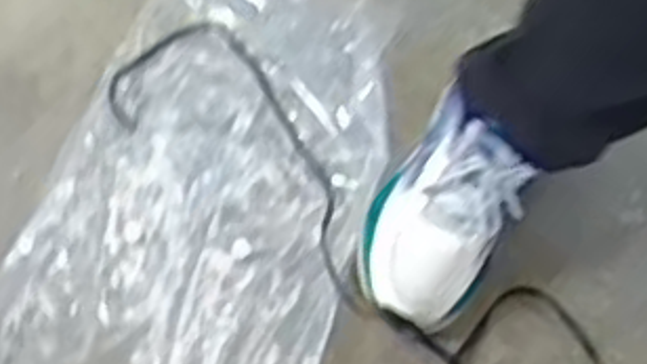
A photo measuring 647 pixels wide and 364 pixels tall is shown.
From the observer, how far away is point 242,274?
107.2 centimetres

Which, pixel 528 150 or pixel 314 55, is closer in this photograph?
pixel 528 150

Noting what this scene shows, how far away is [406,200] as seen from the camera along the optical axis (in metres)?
1.032

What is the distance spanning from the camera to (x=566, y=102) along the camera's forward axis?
3.217 ft

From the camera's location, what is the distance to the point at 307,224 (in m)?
1.089

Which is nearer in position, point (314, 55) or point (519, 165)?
point (519, 165)

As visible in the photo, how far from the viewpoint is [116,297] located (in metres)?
1.045

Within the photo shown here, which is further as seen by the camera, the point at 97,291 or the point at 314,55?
the point at 314,55

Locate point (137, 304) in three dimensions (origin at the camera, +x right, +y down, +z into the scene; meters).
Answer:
(-0.155, 0.102, 1.044)

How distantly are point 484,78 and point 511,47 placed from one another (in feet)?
0.121

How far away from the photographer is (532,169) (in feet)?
3.356

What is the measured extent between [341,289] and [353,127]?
172mm

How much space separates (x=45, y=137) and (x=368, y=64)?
30.1 cm

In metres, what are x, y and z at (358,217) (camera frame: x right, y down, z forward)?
(0.029, 0.030, 1.080)

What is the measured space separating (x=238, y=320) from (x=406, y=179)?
181 mm

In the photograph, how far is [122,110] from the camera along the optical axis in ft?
3.756

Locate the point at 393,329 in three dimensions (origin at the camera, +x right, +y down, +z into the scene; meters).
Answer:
(0.056, 0.117, 1.010)

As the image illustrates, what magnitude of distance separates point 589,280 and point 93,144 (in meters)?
0.450

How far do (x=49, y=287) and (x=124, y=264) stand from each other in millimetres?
73

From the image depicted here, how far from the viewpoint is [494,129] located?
3.307ft

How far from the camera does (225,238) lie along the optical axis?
1.097 m
